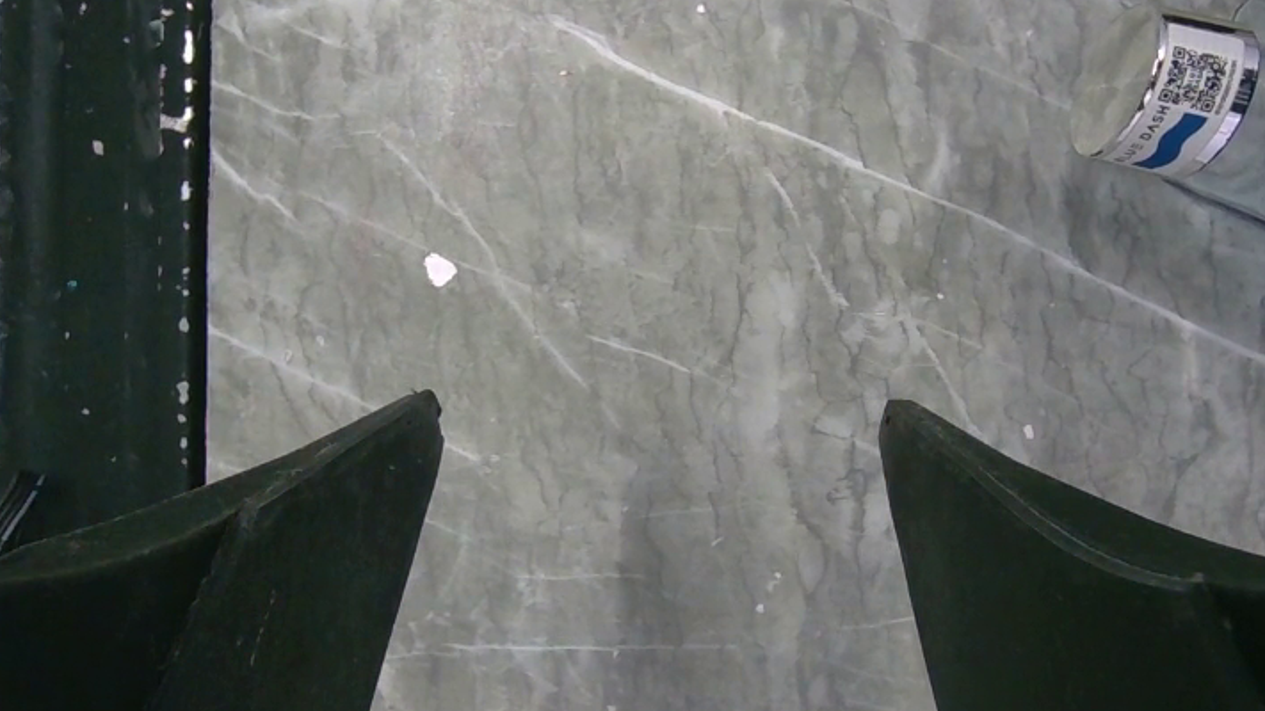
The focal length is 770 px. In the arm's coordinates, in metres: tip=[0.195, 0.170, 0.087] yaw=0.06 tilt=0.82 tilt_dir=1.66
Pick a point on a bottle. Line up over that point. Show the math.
Bottle: pixel (1260, 107)
Going straight down, the gripper lands at: (676, 370)
Gap right in the image ≈ 0.122 m
Gap up in the image ≈ 0.061 m
Image right, in the arm's axes = (cos(yaw), sin(yaw)) = (cos(0.06), sin(0.06)) = (0.998, 0.060)
Image up, in the arm's axes = (-sin(yaw), cos(yaw)) = (-0.060, 0.998)
Move = gap right × image right + gap up × image up = 0.122 × (0.998, 0.060) + 0.061 × (-0.060, 0.998) = (0.118, 0.068) m
Goal = tip + move = (0.195, 0.170) + (0.118, 0.068) = (0.313, 0.238) m
Length of the move = √(0.118² + 0.068²) = 0.136 m
Lined up before moving (within 0.02 m)? 0.136 ≥ 0.02, so no
